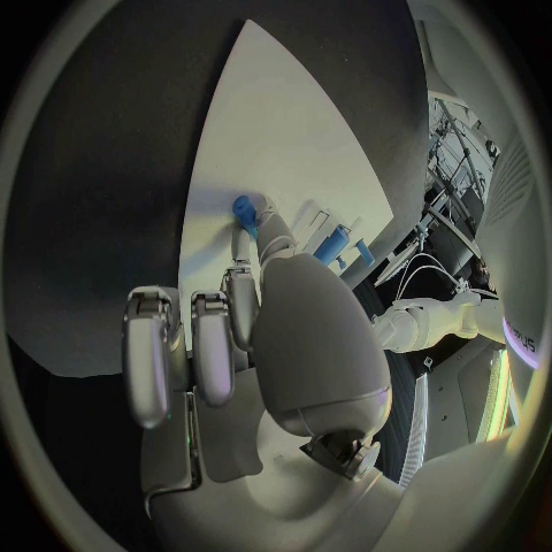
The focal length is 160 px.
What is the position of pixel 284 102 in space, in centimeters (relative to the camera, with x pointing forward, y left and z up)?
(7.1, -0.8, 8.4)

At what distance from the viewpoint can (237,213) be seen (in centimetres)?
10.8

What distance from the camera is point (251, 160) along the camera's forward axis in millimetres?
91

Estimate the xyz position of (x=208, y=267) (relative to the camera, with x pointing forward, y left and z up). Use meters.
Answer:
(0.146, 0.062, 0.007)

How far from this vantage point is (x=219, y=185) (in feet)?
0.309

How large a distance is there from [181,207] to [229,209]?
36 mm

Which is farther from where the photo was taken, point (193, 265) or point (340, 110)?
point (193, 265)

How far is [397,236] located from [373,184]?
421 millimetres

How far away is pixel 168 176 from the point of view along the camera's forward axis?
7.6 cm

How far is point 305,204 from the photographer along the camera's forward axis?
0.143 m

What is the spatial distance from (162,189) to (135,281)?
3.33 inches

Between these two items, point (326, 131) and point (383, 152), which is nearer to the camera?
point (326, 131)

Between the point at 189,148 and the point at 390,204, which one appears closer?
the point at 189,148

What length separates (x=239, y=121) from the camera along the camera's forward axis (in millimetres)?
71

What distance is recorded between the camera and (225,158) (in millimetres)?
83

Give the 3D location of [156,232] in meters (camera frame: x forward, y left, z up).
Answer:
(0.097, 0.087, 0.026)

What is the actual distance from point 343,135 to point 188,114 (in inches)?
4.57

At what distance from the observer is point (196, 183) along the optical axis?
8.5 centimetres

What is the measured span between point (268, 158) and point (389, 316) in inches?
16.39

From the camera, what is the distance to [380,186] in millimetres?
177

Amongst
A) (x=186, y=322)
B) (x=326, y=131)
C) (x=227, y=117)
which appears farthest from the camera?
(x=186, y=322)

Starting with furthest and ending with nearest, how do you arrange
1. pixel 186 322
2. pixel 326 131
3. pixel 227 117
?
pixel 186 322, pixel 326 131, pixel 227 117

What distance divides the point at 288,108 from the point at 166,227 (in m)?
0.107
